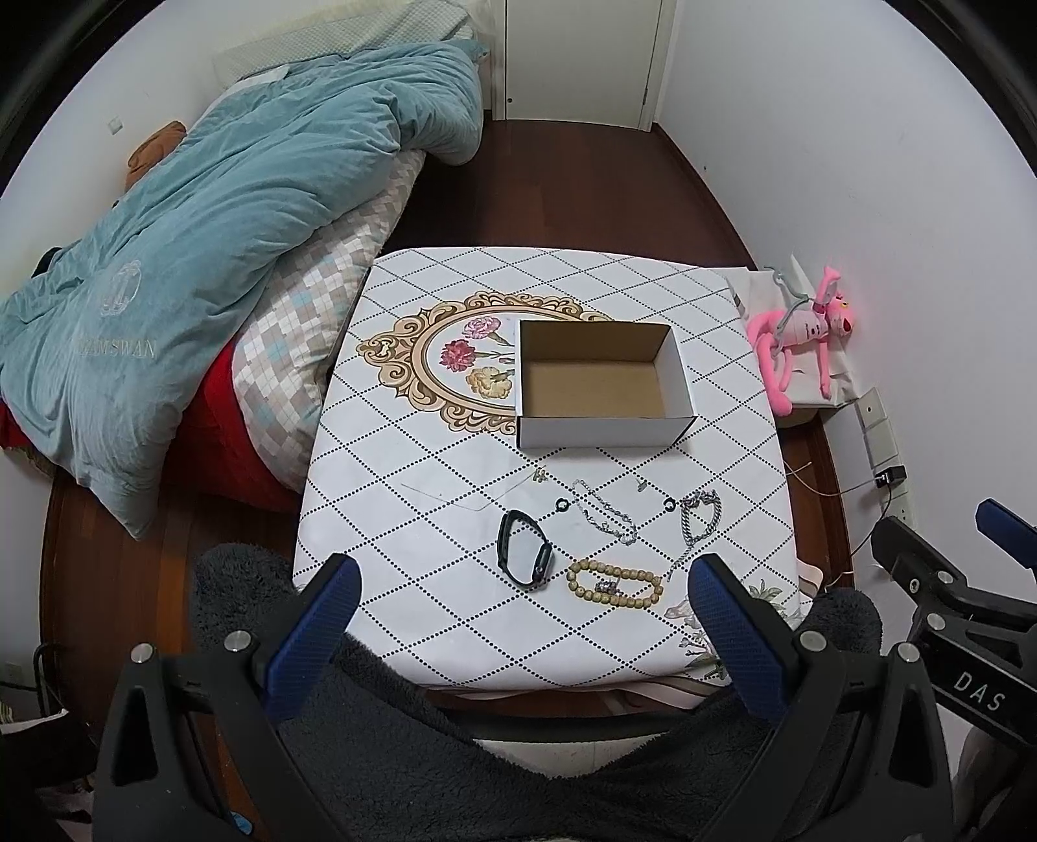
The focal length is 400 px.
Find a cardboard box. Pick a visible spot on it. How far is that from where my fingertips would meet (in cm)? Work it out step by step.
Where the fingertips would meet: at (521, 543), depth ≈ 13.1 cm
Cardboard box: at (592, 384), depth ≈ 46.0 cm
Ahead = object depth - fingertip depth = 46.0 - 13.1 = 32.9 cm
Right of the fingertips ≈ 8.2 cm
Down from the fingertips ≈ -10.0 cm
Straight-line distance = √(ahead² + right² + down²) = √(32.9² + 8.2² + (-10.0)²) = 35.4 cm
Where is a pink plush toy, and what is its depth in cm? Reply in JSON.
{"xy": [829, 314], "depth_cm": 70.8}
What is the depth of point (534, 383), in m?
0.457
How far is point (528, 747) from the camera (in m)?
0.310
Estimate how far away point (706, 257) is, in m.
1.253
